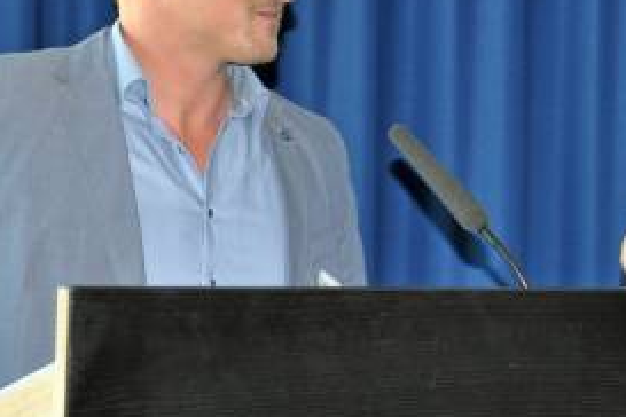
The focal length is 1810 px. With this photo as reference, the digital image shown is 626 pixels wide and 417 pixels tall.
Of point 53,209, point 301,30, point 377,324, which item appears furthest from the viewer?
point 301,30

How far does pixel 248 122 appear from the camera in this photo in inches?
124

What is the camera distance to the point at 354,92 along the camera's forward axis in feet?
13.1

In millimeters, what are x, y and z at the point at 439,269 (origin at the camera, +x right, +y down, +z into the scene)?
(285, 138, 4084)

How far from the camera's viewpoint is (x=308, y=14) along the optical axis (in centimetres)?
402

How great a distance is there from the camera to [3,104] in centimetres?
280

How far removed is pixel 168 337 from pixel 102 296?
0.22 feet

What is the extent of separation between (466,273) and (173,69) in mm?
1248

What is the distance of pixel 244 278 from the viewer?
2.97m

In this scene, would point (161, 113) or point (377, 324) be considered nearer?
point (377, 324)

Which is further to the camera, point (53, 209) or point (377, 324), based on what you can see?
point (53, 209)

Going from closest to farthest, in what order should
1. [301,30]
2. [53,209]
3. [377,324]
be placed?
[377,324], [53,209], [301,30]

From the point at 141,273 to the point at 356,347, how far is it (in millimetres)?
1247

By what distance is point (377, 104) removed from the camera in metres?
4.04

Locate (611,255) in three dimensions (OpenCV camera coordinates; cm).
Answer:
(69, 11, 413)

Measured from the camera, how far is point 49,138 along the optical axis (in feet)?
9.20

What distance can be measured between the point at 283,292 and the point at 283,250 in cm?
146

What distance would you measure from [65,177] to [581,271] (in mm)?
1695

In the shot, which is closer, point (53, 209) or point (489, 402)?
point (489, 402)

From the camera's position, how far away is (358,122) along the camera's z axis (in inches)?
158

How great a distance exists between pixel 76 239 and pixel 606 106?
70.0 inches

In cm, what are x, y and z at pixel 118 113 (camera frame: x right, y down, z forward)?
(-31, -15, 290)

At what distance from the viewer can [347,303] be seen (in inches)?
62.1
